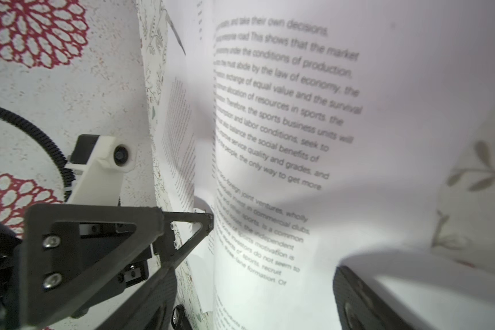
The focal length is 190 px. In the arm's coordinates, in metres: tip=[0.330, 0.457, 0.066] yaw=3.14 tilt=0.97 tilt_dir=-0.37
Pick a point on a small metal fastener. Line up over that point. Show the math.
Small metal fastener: pixel (53, 280)
Where the gripper would land: (302, 250)
Error right in the image ≈ -0.079 m
Error up in the image ≈ -0.012 m
Image right, in the arm's axes = (cos(yaw), sin(yaw)) = (cos(3.14), sin(3.14)) = (-1.000, 0.002)
Image up, in the arm's axes = (-sin(yaw), cos(yaw)) = (-0.002, -1.000)
Move = error right × image right + error up × image up = -0.079 × (-1.000, 0.002) + (-0.012) × (-0.002, -1.000) = (0.079, 0.012) m
Goal = tip + move = (0.330, 0.457) + (0.079, 0.012) = (0.409, 0.469) m
Length of the move = √(0.079² + 0.012²) = 0.080 m
Lined up before the move (within 0.02 m)? 0.080 ≥ 0.02, so no
